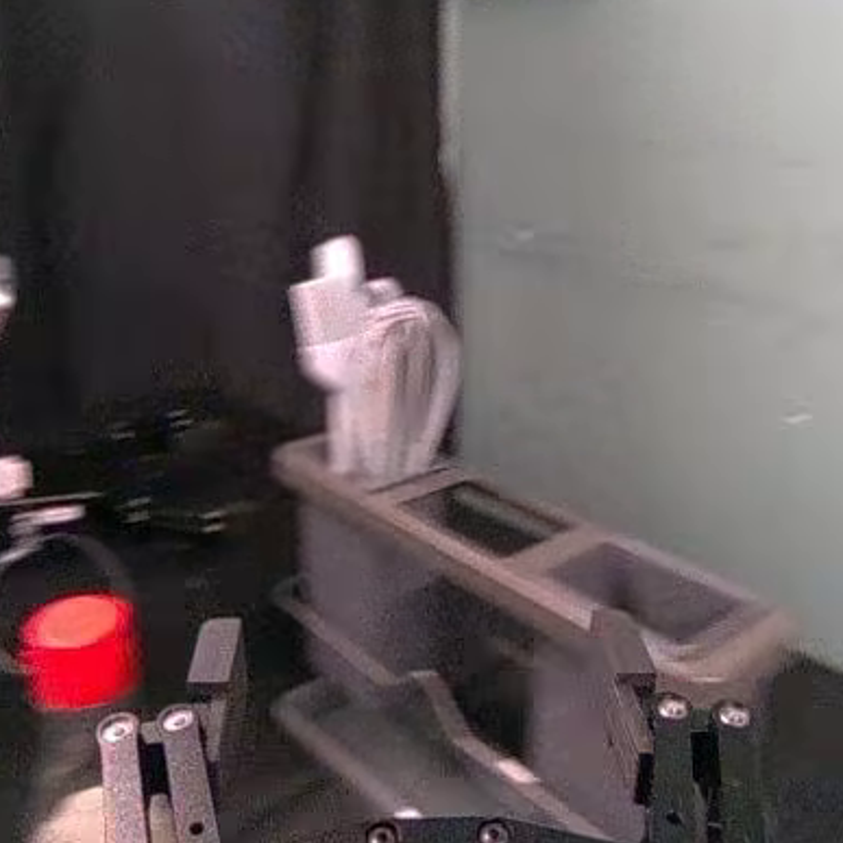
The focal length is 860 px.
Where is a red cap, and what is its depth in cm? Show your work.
Location: (81, 656)
Endpoints: (23, 659), (135, 644)
Size in the image = sqrt((135 - 23)^2 + (659 - 644)^2) = 113 px
Real size ≈ 3.4 cm
Distance = focal length * real size / size in the image = 860 * 3.4 / 113 = 25.9 cm
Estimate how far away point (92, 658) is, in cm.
25.9
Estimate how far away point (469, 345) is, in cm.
110.2
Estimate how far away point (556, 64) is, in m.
0.918
